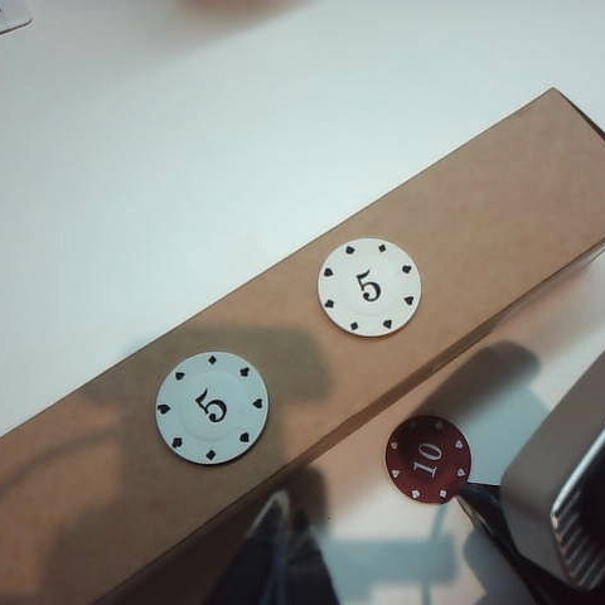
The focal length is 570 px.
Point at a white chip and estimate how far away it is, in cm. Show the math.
Pixel: (214, 397)
Endpoints: (160, 433), (262, 382)
Apparent size = sqrt((262 - 160)^2 + (433 - 382)^2) = 114 px
Real size: about 3.8 cm
Distance from the camera = focal length * real size / apparent size = 570 * 3.8 / 114 = 19.0 cm
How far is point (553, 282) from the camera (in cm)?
24.7
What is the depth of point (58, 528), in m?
0.19
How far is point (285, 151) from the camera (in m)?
0.30
